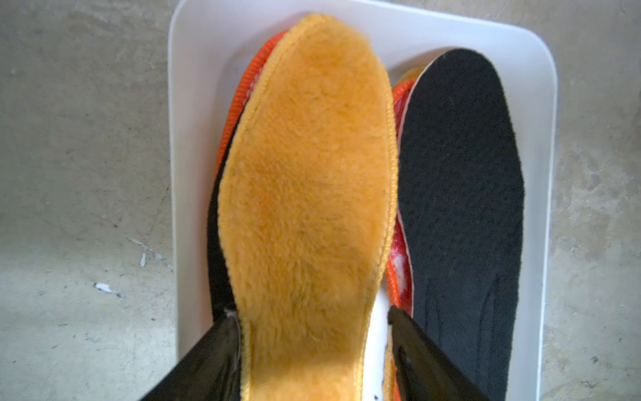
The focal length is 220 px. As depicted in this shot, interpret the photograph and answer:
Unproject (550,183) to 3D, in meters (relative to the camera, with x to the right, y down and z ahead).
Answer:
(0.180, -0.009, 0.174)

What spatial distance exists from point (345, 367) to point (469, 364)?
0.263ft

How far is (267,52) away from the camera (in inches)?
4.04

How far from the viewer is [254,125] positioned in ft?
0.29

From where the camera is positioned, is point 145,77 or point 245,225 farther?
point 145,77

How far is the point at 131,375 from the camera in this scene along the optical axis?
0.12 metres

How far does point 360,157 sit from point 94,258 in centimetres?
14.2

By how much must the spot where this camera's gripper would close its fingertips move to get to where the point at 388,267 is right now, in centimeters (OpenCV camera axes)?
(3.5, -1.8, 1.6)

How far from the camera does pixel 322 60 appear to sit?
0.10m

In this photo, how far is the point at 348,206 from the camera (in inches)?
3.72

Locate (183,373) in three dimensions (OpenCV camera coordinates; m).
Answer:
(-0.038, 0.047, 0.063)

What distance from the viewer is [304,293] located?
0.297 feet

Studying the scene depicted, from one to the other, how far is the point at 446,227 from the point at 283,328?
0.296ft

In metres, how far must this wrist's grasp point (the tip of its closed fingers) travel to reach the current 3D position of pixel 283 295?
0.02

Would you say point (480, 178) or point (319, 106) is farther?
point (480, 178)

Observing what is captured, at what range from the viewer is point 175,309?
12.3 centimetres

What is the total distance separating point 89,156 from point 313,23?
4.89 inches

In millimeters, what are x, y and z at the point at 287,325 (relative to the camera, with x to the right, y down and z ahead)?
(-12, 48, 89)

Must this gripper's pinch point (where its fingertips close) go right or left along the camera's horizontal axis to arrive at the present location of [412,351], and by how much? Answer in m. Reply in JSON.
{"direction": "right", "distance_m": 0.032}

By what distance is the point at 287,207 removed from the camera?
0.301ft

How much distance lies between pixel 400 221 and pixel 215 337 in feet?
0.29

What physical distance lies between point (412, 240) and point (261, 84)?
95 millimetres

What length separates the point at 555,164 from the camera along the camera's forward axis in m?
0.18

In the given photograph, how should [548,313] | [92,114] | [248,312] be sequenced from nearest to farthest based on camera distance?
[248,312] < [92,114] < [548,313]

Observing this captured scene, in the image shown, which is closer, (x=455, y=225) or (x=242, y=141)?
(x=242, y=141)

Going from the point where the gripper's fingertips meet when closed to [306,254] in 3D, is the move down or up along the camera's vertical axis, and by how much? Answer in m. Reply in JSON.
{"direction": "up", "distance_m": 0.028}

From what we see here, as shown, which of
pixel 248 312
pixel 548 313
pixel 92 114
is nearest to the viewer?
pixel 248 312
